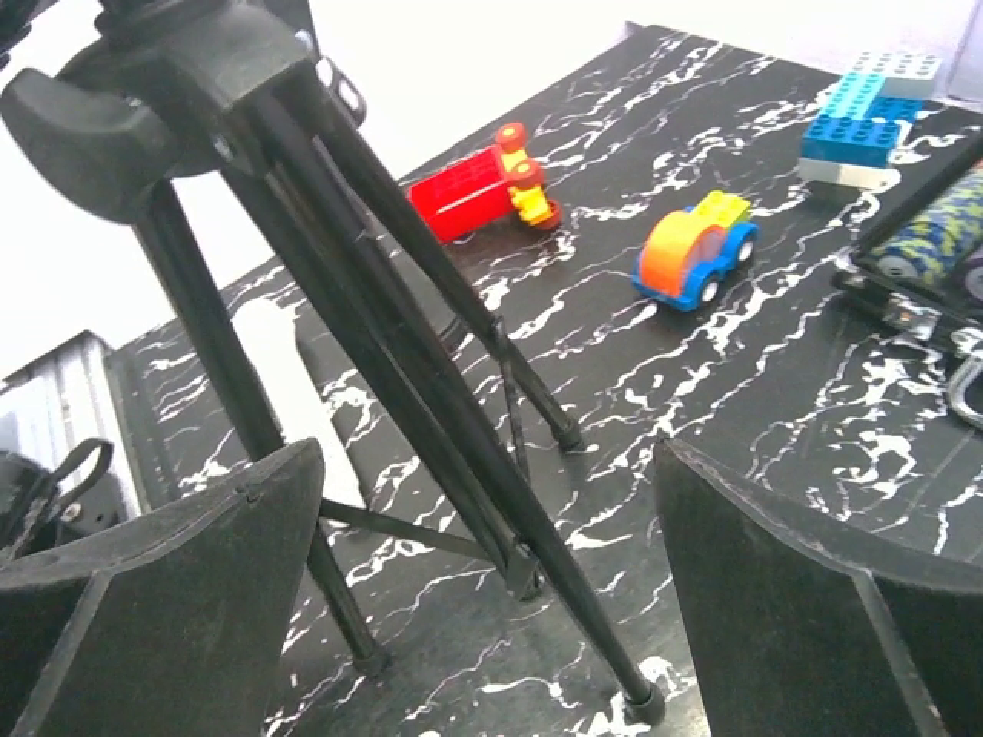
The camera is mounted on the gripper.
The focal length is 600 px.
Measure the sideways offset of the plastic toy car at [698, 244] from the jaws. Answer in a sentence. The side-to-side move that centers the gripper on the plastic toy car at [698, 244] is 14.4 cm right.
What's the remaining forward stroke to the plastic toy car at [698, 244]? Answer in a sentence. The approach-axis offset between the TCP and the plastic toy car at [698, 244] is 25.9 cm.
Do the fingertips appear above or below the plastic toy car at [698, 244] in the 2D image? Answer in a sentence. In the 2D image, the fingertips are below the plastic toy car at [698, 244].
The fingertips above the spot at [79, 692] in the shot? Yes.
